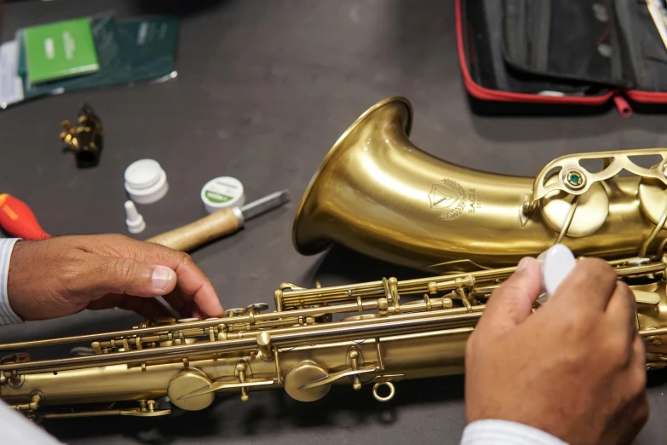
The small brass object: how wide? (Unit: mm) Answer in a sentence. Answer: The width across the small brass object works out to 44 millimeters.
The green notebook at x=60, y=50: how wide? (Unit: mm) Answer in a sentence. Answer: The width across the green notebook at x=60, y=50 works out to 79 millimeters.
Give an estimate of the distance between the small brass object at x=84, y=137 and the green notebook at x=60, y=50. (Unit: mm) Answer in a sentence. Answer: Going straight from the small brass object at x=84, y=137 to the green notebook at x=60, y=50 covers 142 millimeters.
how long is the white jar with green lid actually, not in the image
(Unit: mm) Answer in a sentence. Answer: Taking its longest dimension, the white jar with green lid measures about 41 millimeters.
